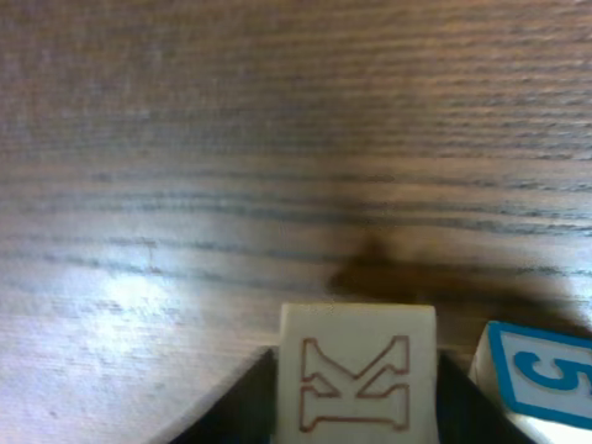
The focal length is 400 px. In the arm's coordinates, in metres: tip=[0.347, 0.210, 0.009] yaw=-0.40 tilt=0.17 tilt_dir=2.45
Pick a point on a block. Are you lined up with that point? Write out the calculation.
Block: pixel (359, 347)
Where the gripper would land: (353, 367)
Offset right in the image ≈ 0.002 m
Offset up in the image ≈ 0.010 m
Image right, in the arm's axes = (cos(yaw), sin(yaw)) = (cos(-0.40), sin(-0.40)) = (0.921, -0.389)
Image up, in the arm's axes = (-sin(yaw), cos(yaw)) = (0.389, 0.921)
Move = offset right × image right + offset up × image up = 0.002 × (0.921, -0.389) + 0.010 × (0.389, 0.921) = (0.006, 0.008) m
New position = tip + move = (0.347, 0.210) + (0.006, 0.008) = (0.353, 0.218) m
Distance to move = √(0.006² + 0.008²) = 0.010 m
Lined up (within 0.02 m)? 0.010 < 0.02, so yes
